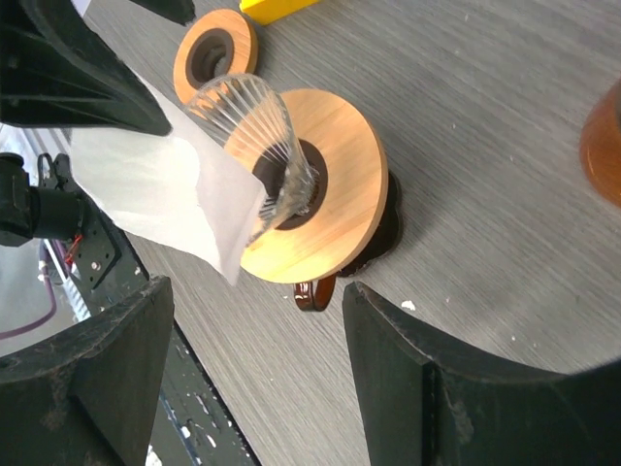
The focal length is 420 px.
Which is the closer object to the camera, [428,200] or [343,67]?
[428,200]

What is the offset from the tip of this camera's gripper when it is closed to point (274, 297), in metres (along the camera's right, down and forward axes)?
(-0.014, 0.037, 0.220)

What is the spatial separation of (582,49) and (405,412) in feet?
0.929

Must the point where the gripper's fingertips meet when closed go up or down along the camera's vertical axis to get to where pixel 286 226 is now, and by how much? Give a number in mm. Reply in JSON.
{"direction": "up", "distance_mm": 24}

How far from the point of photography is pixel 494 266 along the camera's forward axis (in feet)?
0.947

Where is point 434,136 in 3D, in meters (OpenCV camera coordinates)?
(0.088, -0.070, 0.316)

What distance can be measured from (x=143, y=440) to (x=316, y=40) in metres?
0.350

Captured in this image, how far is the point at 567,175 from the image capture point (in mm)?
274

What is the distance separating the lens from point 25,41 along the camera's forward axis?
0.144 meters

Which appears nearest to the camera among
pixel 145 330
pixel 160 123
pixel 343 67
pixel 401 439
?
pixel 401 439

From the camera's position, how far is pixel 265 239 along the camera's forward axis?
262 mm

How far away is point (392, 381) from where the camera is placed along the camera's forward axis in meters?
0.096

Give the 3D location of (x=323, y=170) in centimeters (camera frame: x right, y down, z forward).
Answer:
(0.7, -3.6, 24.7)

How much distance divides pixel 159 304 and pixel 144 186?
82 millimetres

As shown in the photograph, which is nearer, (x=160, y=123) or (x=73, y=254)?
(x=160, y=123)

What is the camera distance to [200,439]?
39.2 centimetres

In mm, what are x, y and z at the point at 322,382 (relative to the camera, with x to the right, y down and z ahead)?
(9, 120, 338)

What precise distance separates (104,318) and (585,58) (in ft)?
1.016

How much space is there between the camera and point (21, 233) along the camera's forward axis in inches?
16.81

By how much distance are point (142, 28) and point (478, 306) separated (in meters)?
0.480

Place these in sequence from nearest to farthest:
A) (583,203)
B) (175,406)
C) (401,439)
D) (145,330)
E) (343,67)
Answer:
(401,439) < (145,330) < (583,203) < (343,67) < (175,406)

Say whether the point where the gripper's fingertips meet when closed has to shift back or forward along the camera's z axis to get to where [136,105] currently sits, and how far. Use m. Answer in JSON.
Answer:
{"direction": "forward", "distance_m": 0.039}

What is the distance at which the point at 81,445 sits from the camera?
2.78 inches

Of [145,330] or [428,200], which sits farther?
[428,200]

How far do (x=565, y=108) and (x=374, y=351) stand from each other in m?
0.245

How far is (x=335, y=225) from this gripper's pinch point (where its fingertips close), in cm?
10.1

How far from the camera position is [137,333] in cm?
10.3
